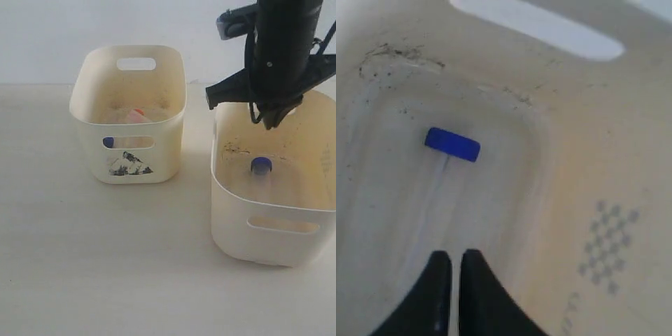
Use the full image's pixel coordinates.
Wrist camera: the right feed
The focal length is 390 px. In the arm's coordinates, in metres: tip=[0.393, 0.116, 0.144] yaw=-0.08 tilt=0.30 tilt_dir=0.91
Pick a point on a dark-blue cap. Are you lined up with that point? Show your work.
Dark-blue cap: pixel (452, 145)
Going straight down, the gripper lands at: (419, 200)
Error right in the picture: about 0.020 m
Error up in the picture: about 0.038 m
Picture right, in the arm's axes = (cos(yaw), sin(yaw)) = (cos(-0.08), sin(-0.08)) = (0.997, -0.080)
Picture up, in the arm's axes = (-sin(yaw), cos(yaw)) = (0.080, 0.997)
Move = error right * picture right + error up * picture up = 0.020 * (0.997, -0.080) + 0.038 * (0.080, 0.997) = (0.023, 0.036) m
Target = tip + move = (0.393, 0.116) + (0.023, 0.036) = (0.416, 0.152) m
Distance to move = sqrt(0.023^2 + 0.036^2) = 0.043 m
Lined up (within 0.02 m)? 0.043 >= 0.02, so no
